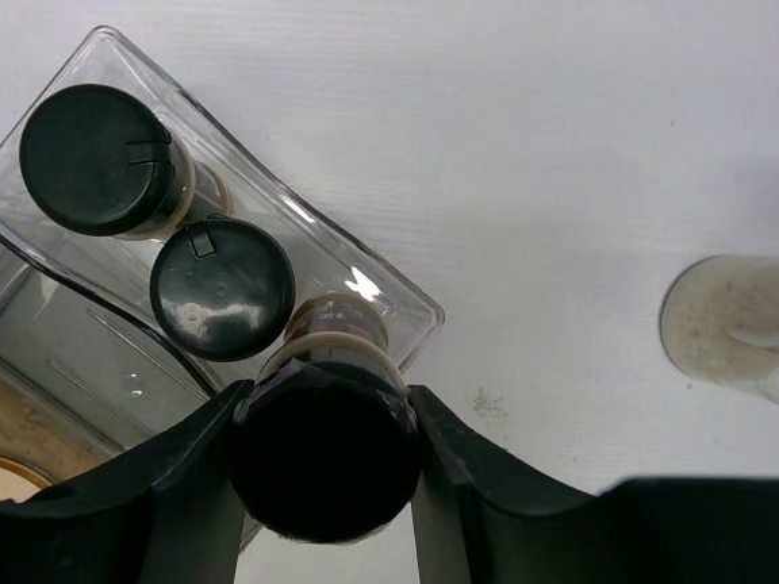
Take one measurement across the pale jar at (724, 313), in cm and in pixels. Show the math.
Actual size: about 6.7 cm
Edges: (724, 256), (724, 385)
Size in pixels = 385 - 256 = 129 px
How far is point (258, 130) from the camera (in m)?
0.245
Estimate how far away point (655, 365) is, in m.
0.270
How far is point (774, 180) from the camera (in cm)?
26.0
